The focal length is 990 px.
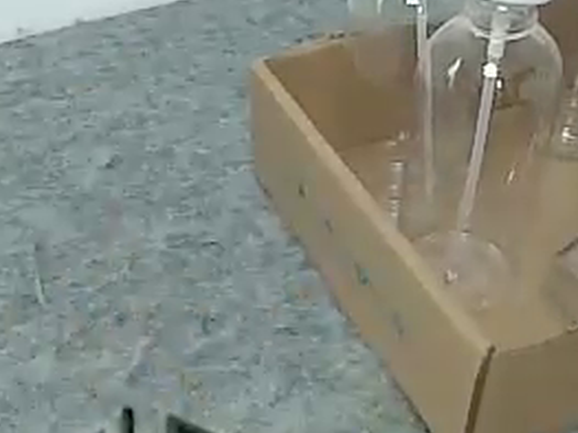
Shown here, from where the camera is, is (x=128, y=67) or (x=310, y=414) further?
(x=128, y=67)

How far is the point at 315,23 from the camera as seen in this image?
0.481m

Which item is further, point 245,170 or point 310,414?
point 245,170

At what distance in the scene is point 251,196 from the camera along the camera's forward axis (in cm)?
37.4

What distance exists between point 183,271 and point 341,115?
0.305 feet

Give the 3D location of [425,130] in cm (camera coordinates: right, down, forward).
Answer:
(4.4, -2.8, 32.5)

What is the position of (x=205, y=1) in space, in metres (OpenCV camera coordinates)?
(-0.042, -0.107, 0.502)

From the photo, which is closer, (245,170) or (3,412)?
(3,412)

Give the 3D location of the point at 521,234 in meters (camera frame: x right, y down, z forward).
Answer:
(0.083, 0.007, 0.360)

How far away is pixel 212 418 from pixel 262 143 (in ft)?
0.382

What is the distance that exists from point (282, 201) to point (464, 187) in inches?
2.63

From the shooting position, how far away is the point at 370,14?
0.324 meters

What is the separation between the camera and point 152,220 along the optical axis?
36.4 cm

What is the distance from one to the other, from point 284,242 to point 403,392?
7.9 cm

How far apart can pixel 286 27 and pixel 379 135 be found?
10.6 centimetres

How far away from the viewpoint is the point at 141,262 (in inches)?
13.60

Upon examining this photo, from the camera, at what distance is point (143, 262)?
34.5 centimetres

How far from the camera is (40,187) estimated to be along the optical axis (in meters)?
0.380

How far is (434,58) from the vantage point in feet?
1.004

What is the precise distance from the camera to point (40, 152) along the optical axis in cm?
39.9

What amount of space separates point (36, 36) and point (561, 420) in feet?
1.020
